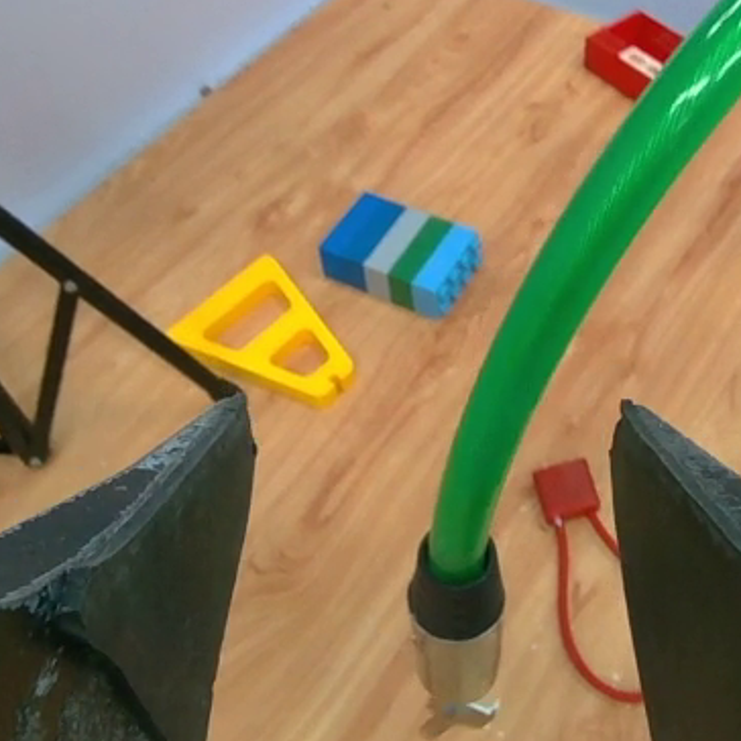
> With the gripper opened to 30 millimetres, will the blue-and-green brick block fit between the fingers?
no
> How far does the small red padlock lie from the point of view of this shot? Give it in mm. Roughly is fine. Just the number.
513
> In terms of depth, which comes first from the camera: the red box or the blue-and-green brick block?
blue-and-green brick block
